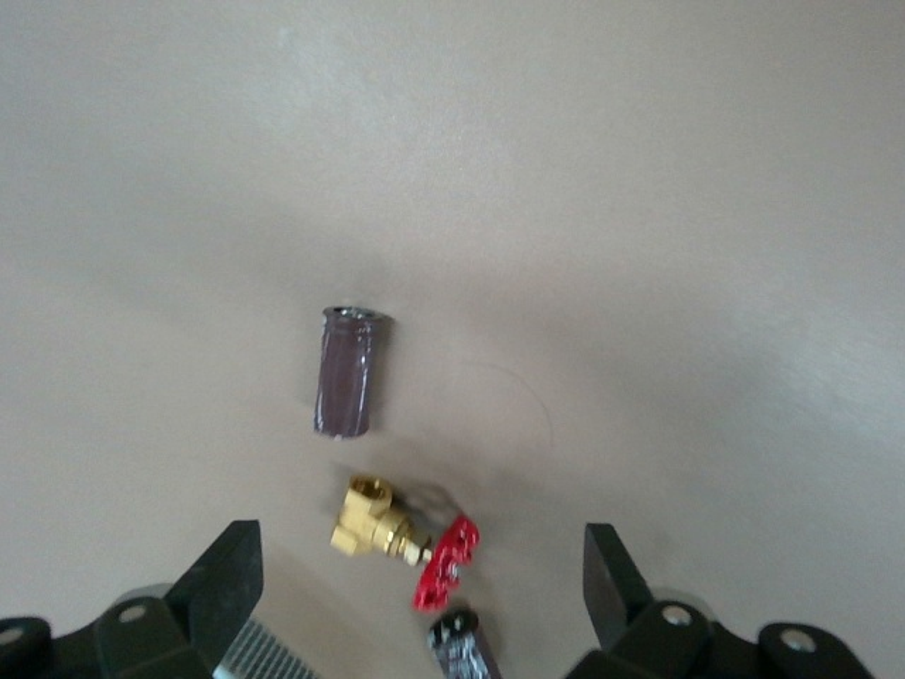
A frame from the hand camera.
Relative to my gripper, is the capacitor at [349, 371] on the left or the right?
left
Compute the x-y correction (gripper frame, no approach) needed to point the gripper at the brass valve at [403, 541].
1.7 cm to the left, 4.8 cm down
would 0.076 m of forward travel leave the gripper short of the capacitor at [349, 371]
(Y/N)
Y
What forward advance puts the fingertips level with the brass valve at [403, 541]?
11.3 cm
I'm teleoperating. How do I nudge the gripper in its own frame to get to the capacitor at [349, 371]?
4.1 cm to the left, 4.1 cm up, 10.4 cm forward
